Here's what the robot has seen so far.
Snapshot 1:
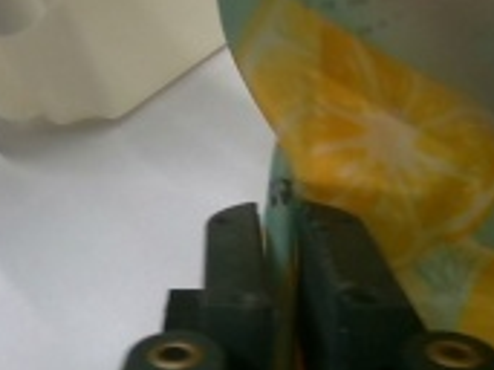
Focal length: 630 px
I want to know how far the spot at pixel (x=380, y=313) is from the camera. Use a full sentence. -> The photo places the spot at pixel (x=380, y=313) at a depth of 74 mm.
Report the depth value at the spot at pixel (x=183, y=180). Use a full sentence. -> In this image, the depth of the spot at pixel (x=183, y=180) is roughly 207 mm.
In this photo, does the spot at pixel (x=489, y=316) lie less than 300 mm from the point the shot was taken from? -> Yes.
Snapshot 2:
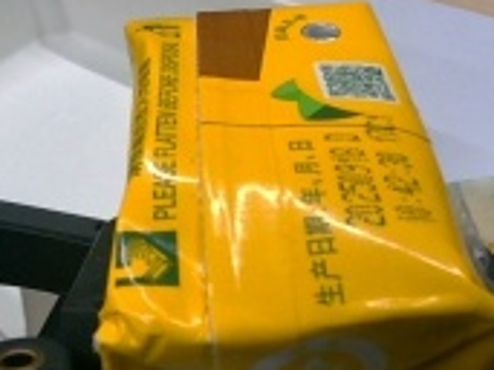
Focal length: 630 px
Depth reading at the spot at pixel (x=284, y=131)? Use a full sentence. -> Along the camera's viewing axis, the spot at pixel (x=284, y=131) is 84 mm out.
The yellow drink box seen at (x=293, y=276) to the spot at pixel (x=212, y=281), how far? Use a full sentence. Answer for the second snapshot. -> As the crow flies, the yellow drink box seen at (x=293, y=276) to the spot at pixel (x=212, y=281) is 9 mm.
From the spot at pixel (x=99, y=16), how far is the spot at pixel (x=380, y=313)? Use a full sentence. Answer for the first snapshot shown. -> The vector from the spot at pixel (x=99, y=16) to the spot at pixel (x=380, y=313) has a length of 154 mm.
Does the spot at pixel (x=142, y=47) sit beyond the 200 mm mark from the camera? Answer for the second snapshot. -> No.
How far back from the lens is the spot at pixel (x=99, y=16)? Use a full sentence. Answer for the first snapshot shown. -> The distance from the camera to the spot at pixel (x=99, y=16) is 198 mm.
